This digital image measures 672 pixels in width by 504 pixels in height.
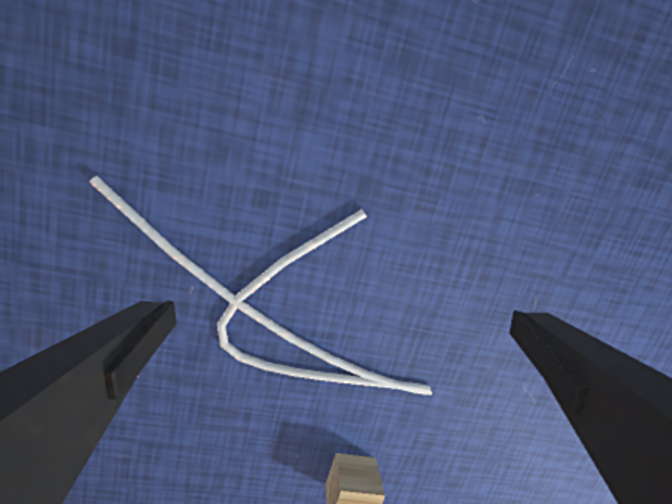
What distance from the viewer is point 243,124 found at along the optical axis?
21.2 centimetres

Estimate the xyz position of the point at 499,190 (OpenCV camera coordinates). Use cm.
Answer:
(9.8, -3.7, 24.2)

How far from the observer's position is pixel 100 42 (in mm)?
192

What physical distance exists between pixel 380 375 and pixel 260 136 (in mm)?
174

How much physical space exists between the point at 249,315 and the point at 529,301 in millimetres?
184

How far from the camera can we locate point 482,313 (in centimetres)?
26.9

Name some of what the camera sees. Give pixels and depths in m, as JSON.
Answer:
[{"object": "block", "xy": [353, 491], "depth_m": 0.268}]

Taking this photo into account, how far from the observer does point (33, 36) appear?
0.618 feet

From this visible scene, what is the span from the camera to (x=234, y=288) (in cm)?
24.3

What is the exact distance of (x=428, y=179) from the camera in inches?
9.23

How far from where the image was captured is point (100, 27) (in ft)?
0.62

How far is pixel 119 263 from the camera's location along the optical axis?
9.05 inches

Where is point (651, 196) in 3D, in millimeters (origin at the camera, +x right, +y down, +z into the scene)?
(198, -35, 254)

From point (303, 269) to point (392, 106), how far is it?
106 mm
